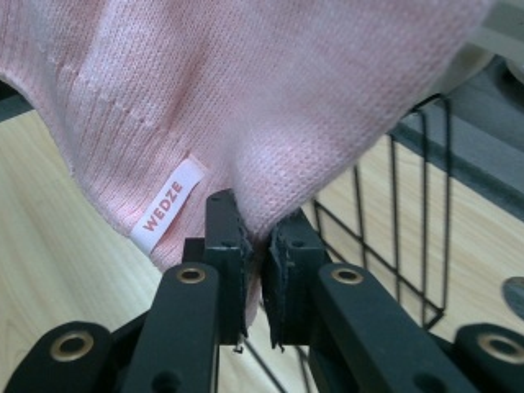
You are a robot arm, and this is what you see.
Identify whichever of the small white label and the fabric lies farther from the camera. The small white label
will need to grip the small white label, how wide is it 1 cm
